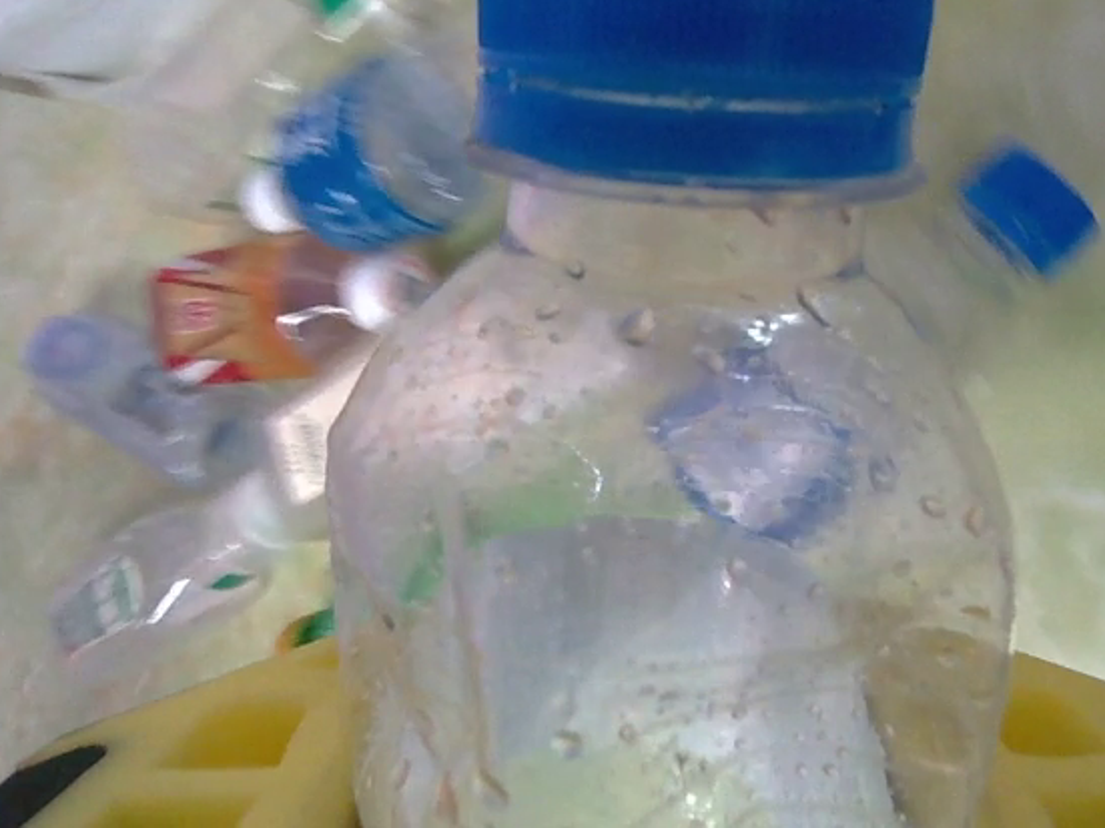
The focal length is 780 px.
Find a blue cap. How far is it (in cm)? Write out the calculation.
Position in the image: (1019, 201)
Opposite edges: (982, 164), (1072, 255)
Size in the image = sqrt((1072 - 982)^2 + (255 - 164)^2) = 128 px
Real size: about 2.9 cm
Distance = focal length * real size / size in the image = 780 * 2.9 / 128 = 17.7 cm
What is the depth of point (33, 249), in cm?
51.4
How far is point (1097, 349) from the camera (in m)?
0.20
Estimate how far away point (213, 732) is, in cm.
6.6
